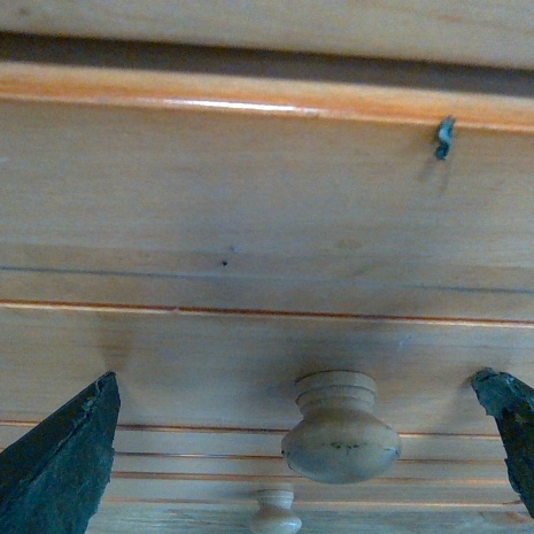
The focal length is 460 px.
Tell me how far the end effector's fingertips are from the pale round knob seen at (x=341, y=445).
Roughly 0.7 in.
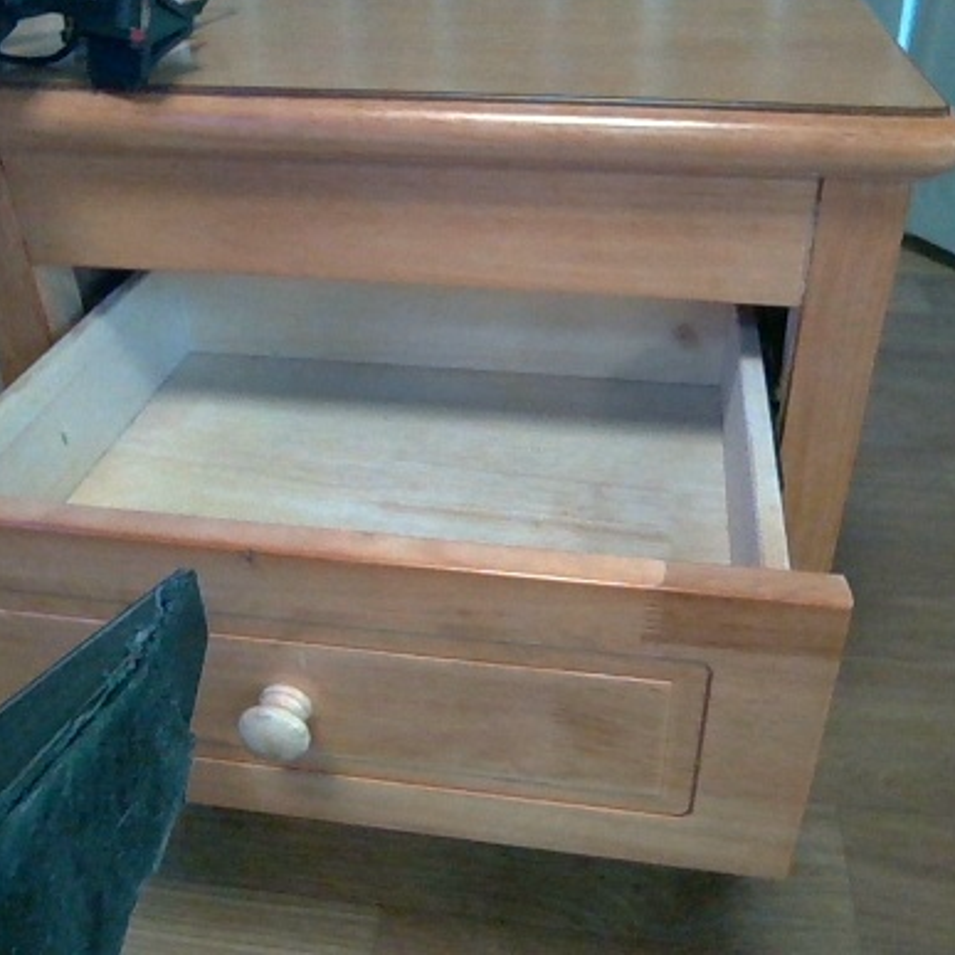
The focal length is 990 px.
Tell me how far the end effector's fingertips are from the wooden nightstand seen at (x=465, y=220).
Roughly 13.8 in.
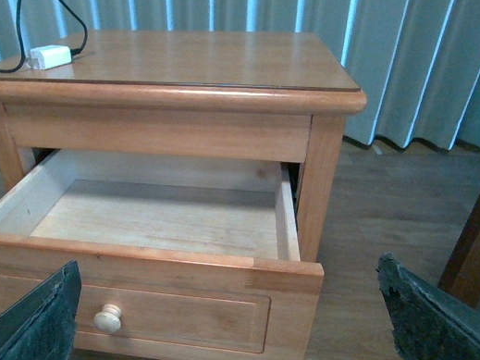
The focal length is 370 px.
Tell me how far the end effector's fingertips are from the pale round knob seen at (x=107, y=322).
Roughly 10.3 in.
